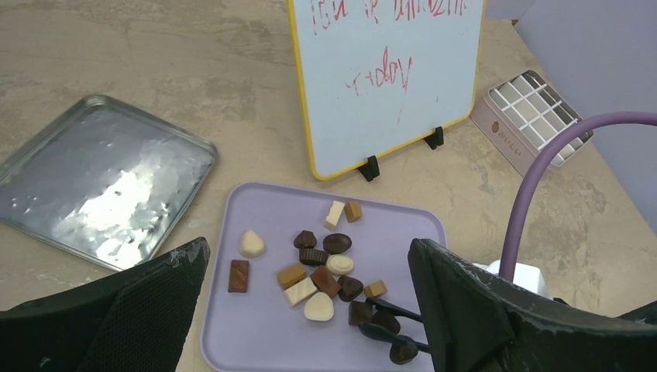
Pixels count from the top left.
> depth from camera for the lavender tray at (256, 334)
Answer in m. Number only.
0.359
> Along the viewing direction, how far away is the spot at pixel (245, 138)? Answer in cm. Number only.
47.1
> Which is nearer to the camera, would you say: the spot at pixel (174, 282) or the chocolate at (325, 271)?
spot at pixel (174, 282)
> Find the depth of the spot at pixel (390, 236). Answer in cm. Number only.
46.3
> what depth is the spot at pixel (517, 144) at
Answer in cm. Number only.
58.4
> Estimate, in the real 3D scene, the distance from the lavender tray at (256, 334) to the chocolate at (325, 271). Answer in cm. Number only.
10.2
